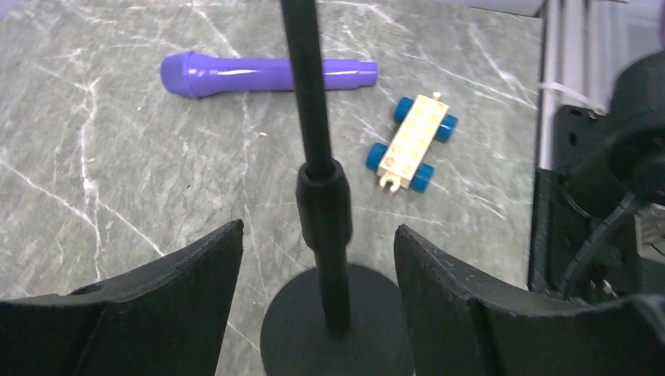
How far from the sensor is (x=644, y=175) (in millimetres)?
219

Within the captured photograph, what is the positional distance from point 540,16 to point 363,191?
0.358 meters

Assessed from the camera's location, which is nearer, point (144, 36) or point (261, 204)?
point (261, 204)

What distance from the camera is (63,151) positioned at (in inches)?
14.46

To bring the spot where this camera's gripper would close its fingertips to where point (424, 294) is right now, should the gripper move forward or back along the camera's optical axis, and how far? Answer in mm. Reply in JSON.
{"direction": "back", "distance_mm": 50}

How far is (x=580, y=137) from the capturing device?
1.119 feet

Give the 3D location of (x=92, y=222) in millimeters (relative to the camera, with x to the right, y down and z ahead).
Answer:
(-235, 32, 330)

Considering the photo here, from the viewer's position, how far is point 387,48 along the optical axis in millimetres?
414

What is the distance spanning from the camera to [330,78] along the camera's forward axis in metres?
0.369

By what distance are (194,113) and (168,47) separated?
11.9 centimetres

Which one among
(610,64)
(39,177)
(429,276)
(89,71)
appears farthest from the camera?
(89,71)

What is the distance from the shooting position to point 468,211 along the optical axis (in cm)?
32.1

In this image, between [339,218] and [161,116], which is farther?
[161,116]

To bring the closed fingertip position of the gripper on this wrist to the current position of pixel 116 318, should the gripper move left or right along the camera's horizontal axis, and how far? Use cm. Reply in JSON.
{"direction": "left", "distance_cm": 3.4}

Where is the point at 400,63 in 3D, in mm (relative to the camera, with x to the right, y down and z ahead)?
(82, -151, 403)

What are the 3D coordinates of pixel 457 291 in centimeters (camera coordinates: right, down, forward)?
(2.9, 2.3, 7.7)

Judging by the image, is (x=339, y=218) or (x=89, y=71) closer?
(x=339, y=218)

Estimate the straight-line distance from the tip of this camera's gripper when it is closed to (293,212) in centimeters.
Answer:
18.0

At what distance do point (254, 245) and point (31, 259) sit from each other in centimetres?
21.2

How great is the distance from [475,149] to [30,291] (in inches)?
17.55

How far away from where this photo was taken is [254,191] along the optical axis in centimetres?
33.8

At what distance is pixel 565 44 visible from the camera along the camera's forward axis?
40.4cm

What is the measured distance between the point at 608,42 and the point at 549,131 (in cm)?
16.4

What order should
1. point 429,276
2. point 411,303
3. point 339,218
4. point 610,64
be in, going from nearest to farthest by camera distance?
point 429,276
point 411,303
point 339,218
point 610,64

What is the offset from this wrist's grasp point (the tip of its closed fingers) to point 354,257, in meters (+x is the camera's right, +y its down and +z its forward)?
(0.027, 0.043, 0.157)

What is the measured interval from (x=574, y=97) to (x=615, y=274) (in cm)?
19.6

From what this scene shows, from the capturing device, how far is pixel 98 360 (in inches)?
2.39
